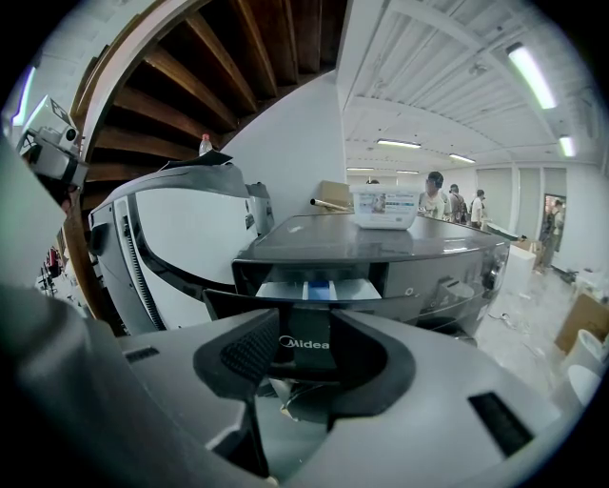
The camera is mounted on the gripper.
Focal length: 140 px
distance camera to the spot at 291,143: 136.7 cm.
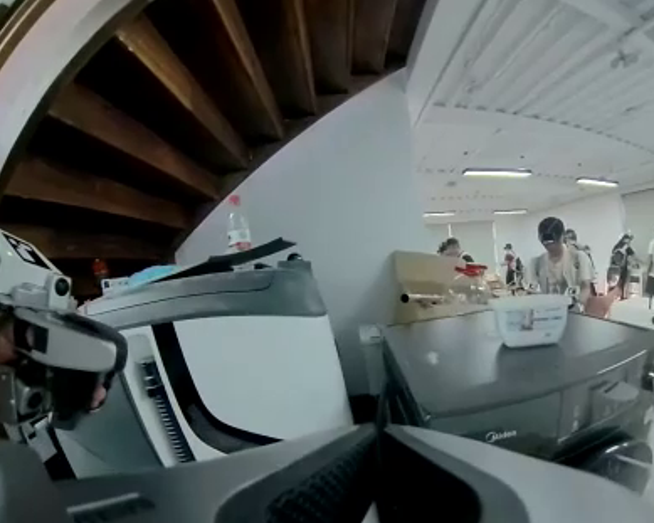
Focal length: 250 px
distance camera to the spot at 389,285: 171.8 cm.
